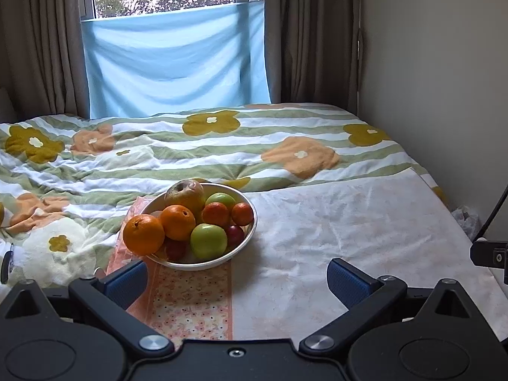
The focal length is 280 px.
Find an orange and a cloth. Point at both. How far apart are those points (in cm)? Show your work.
Orange: pixel (143, 234), depth ≈ 35.9 cm
Cloth: pixel (347, 234), depth ≈ 44.6 cm
Difference across the image ≈ 31.2 cm
Depth difference = 44.6 - 35.9 = 8.7 cm
Straight-line distance = sqrt(difference across the image^2 + depth difference^2) = sqrt(31.2^2 + 8.7^2) = 32.4 cm
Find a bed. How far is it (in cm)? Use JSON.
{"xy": [167, 160], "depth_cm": 105.0}
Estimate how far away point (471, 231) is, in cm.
75.0
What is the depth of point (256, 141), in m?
1.119
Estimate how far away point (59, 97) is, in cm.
132.8
